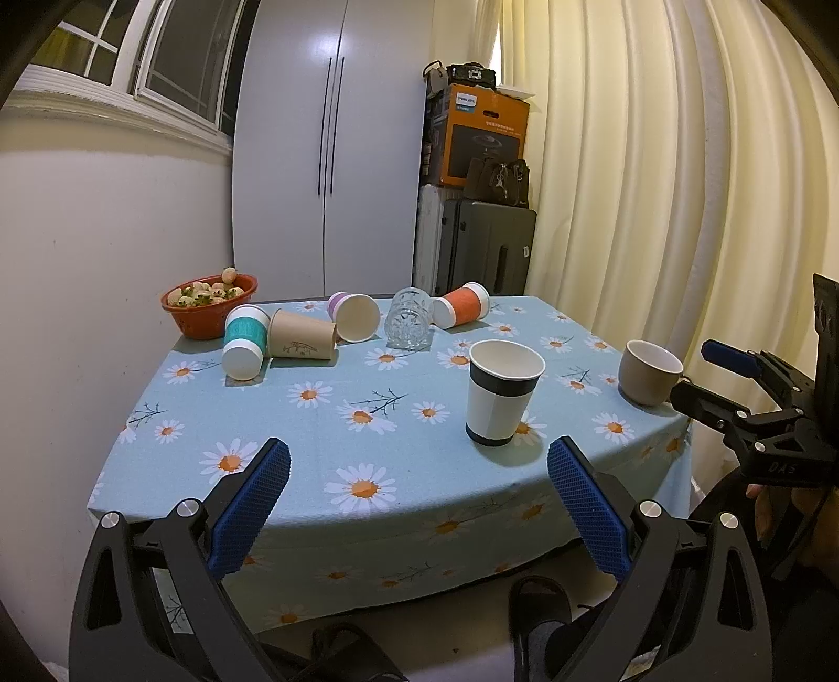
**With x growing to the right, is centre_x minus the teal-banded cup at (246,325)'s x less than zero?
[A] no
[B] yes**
[A]

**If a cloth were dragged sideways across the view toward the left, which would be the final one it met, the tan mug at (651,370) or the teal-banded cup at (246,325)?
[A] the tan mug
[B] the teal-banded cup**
[B]

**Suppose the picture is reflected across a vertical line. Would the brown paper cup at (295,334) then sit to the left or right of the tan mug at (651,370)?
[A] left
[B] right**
[B]

